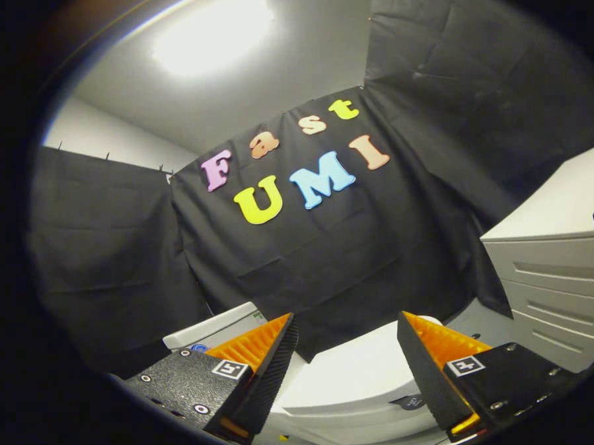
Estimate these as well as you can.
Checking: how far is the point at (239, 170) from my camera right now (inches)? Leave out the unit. 61.2
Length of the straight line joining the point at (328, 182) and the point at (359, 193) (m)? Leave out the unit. 0.208
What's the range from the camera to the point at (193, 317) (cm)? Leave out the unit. 105.9
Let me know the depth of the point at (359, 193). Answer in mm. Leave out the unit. 1241
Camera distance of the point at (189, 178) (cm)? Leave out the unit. 167.2
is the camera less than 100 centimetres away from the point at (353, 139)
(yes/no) no
